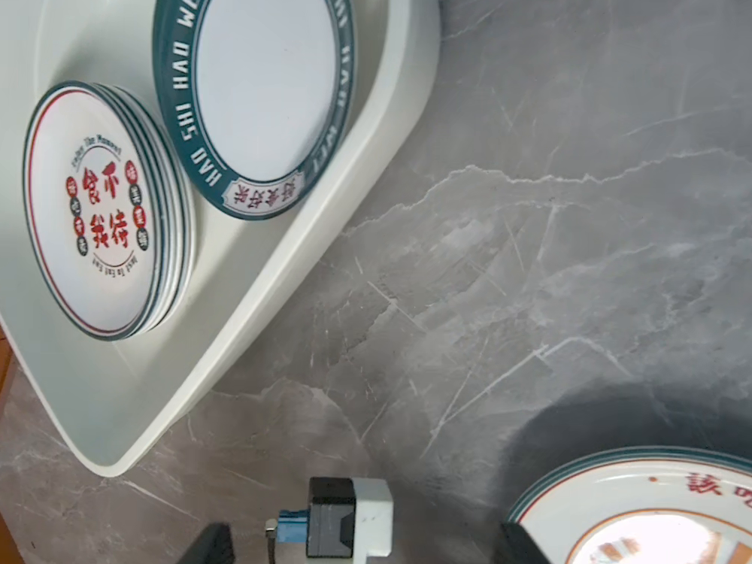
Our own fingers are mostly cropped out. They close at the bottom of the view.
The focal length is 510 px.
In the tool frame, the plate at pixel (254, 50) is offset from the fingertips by 2.6 inches left, 2.0 inches up and 11.8 inches forward.
